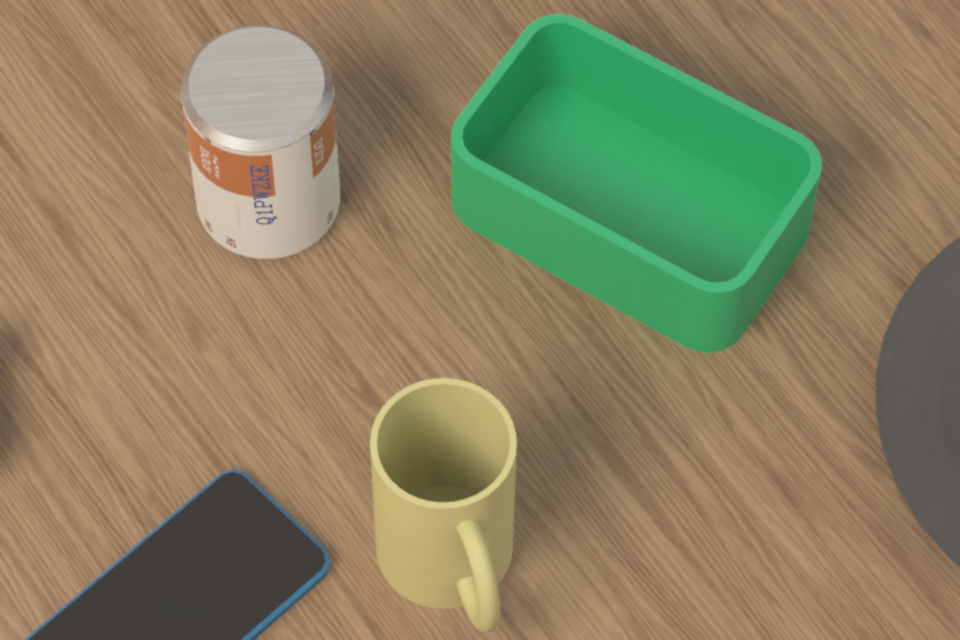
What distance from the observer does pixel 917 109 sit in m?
1.608

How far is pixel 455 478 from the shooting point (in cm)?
148.4

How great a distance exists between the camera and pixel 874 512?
1.492 meters

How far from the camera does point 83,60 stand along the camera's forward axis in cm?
161.9

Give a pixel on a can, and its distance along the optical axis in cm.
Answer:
[262, 141], 146.5 cm

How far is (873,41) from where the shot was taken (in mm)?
1629

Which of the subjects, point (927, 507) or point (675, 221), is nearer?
point (927, 507)

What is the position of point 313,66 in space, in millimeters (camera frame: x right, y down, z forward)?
(-81, -123, 1486)

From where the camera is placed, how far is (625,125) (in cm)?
159.8

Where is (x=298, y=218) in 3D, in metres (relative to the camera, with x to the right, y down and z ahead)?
(-0.091, -0.051, 1.529)

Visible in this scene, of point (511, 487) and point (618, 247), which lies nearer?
point (511, 487)

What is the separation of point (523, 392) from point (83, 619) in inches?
9.69

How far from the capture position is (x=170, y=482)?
1497mm

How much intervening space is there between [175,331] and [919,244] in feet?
1.255

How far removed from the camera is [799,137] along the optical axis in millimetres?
1526

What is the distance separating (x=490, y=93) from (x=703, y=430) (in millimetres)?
201

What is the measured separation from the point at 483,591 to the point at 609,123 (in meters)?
0.321
